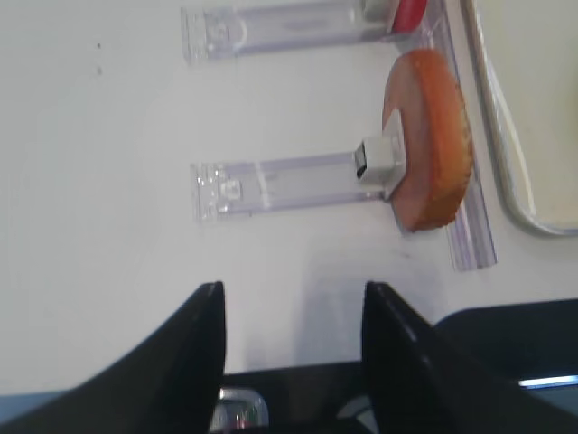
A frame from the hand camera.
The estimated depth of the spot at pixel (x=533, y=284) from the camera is 10.9 in.
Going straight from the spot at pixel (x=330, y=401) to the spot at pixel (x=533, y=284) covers 5.7 in.
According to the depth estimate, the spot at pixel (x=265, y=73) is 12.4 in from the camera.
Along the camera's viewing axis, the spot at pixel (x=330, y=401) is 10.3 in out.
